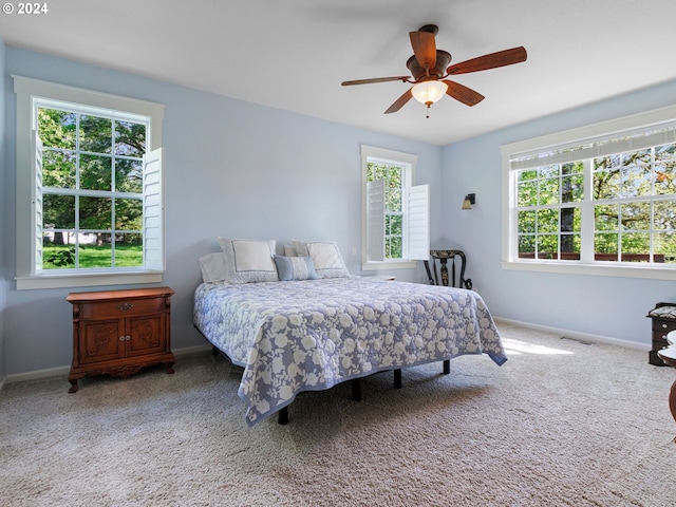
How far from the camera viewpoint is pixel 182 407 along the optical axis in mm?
2385

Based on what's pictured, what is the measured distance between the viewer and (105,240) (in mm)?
3320

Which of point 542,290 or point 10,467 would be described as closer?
point 10,467

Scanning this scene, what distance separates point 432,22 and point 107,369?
3559 mm

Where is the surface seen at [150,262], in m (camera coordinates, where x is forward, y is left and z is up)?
(3.39, 1.80, -0.09)

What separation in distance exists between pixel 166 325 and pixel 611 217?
477 centimetres

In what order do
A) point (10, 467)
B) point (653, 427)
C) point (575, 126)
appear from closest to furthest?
point (10, 467) → point (653, 427) → point (575, 126)

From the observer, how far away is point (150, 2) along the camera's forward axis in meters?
2.30

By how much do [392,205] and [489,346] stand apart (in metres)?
2.96

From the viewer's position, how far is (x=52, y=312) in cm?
298

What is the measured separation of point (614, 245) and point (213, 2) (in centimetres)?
454

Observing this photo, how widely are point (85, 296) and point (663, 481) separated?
3.73 m

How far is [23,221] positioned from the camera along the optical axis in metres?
2.83

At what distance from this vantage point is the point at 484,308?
9.52 feet

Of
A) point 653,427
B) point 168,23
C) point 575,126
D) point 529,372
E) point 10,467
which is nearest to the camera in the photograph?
point 10,467

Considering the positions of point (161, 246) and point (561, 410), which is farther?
point (161, 246)

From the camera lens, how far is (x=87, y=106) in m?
3.11

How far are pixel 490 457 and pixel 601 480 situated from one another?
1.53 feet

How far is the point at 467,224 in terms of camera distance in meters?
5.41

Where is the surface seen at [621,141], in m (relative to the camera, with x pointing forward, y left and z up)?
(3.81, -3.06, 1.21)

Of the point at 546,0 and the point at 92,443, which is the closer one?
the point at 92,443

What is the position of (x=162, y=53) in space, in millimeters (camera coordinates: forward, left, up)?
(2926, 1458, 1659)

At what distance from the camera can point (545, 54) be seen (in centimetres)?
291
